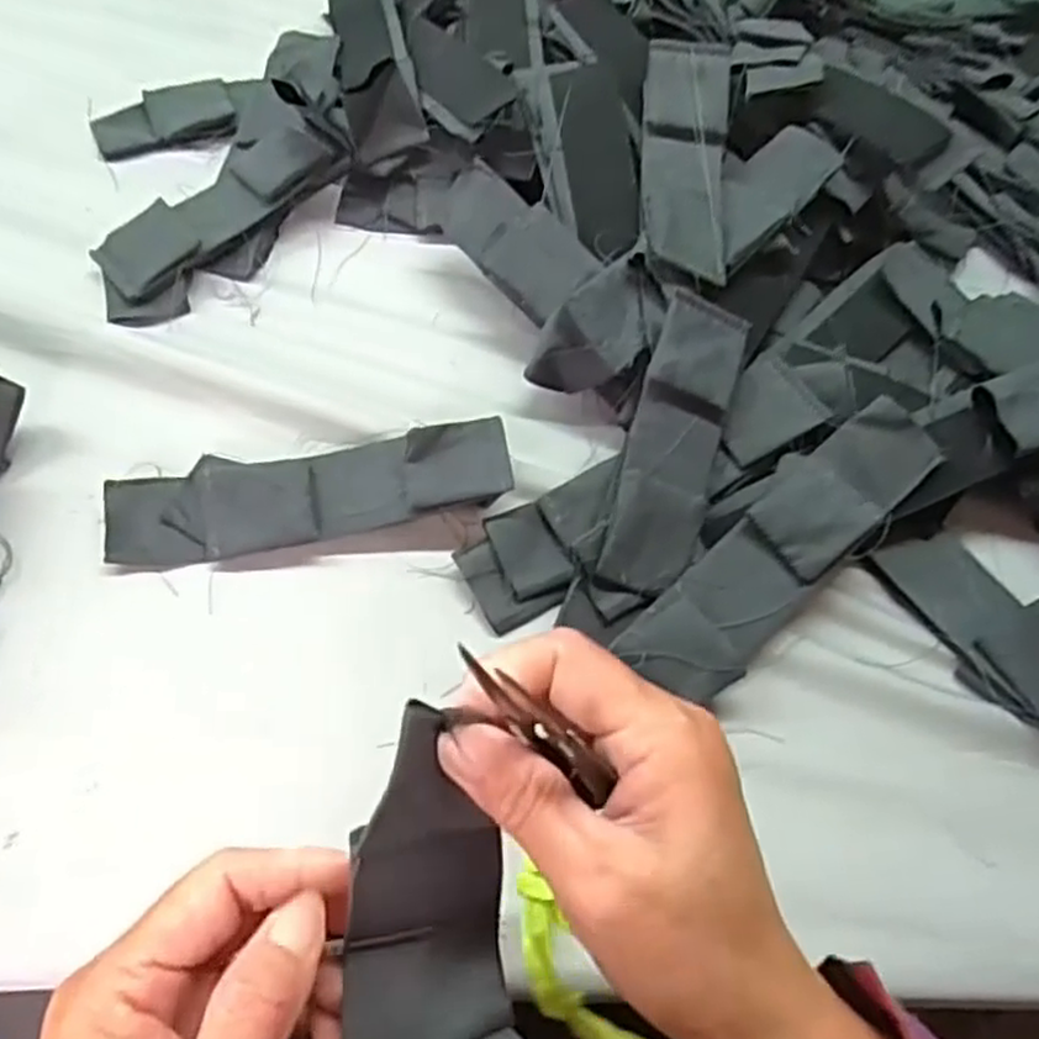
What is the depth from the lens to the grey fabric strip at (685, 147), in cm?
46.8
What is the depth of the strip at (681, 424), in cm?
41.5
